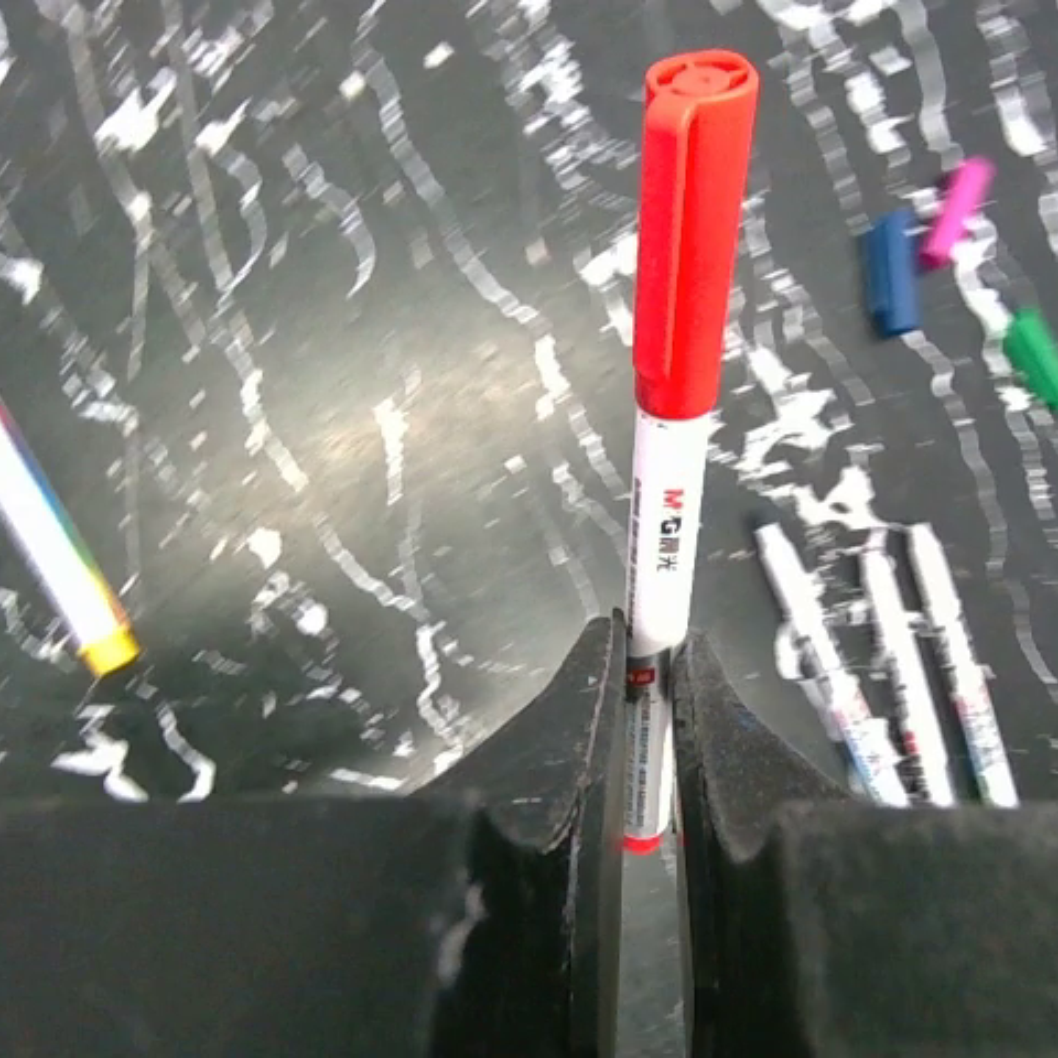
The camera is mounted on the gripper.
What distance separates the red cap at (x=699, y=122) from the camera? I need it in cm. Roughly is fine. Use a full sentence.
From where the picture was taken, the red cap at (x=699, y=122) is about 9 centimetres away.
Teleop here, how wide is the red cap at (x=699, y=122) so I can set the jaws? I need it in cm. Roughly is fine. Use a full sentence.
The red cap at (x=699, y=122) measures 1 centimetre across.
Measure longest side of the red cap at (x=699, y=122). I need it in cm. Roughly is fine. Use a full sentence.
The physical length of the red cap at (x=699, y=122) comes to roughly 4 centimetres.
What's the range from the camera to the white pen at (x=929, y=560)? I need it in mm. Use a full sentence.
From the viewpoint of this photo, the white pen at (x=929, y=560) is 301 millimetres away.
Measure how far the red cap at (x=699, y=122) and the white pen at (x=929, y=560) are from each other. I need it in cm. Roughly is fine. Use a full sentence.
Measured in 3D, the distance from the red cap at (x=699, y=122) to the white pen at (x=929, y=560) is 24 centimetres.
